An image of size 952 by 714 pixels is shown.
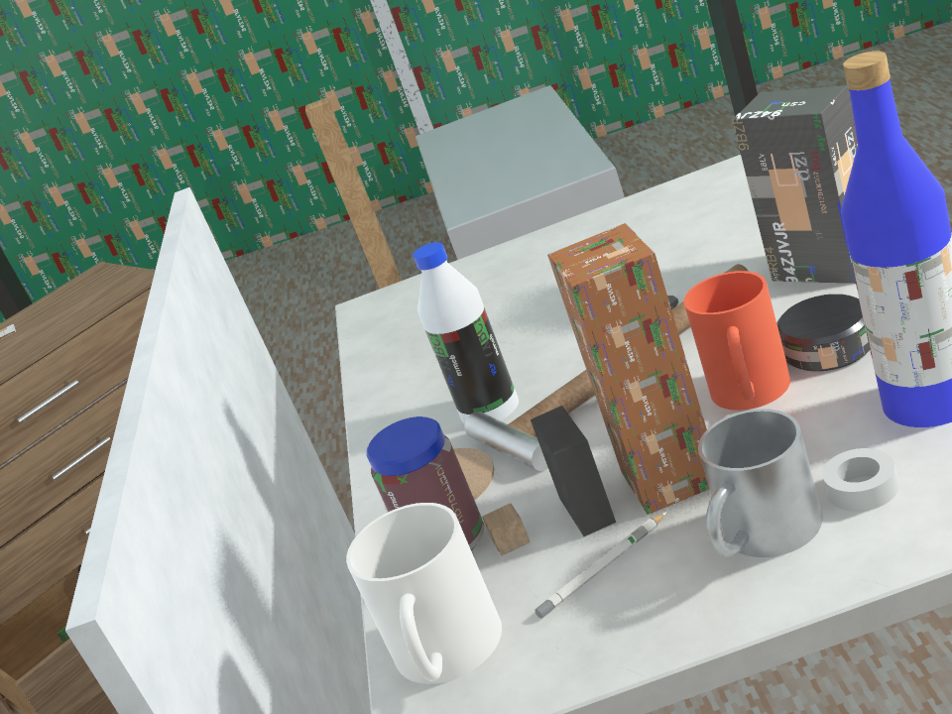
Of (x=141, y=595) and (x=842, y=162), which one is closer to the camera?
(x=141, y=595)

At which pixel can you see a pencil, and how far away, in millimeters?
(598, 566), 983 millimeters

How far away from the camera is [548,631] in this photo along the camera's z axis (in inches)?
37.32

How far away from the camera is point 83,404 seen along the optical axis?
8.114ft

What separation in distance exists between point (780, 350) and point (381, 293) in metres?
0.64

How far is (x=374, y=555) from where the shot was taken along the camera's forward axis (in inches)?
38.05

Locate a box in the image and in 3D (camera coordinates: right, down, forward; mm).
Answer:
(573, 470), at (79, 91, 1003)

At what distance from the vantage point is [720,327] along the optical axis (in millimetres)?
1073

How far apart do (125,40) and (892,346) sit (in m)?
3.77

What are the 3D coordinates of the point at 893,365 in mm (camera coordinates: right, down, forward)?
(331, 7, 990)

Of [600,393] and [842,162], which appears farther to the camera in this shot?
[842,162]

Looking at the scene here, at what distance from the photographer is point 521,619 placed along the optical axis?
0.97m

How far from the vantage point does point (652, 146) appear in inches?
165.98

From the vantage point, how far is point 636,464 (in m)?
1.01

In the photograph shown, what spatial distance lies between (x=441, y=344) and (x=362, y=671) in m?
0.50

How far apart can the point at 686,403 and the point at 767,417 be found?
6.6 cm

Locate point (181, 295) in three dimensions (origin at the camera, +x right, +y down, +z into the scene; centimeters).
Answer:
(-30.6, -6.4, 129.7)

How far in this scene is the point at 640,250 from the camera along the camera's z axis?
94.2 centimetres

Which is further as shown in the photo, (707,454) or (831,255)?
(831,255)
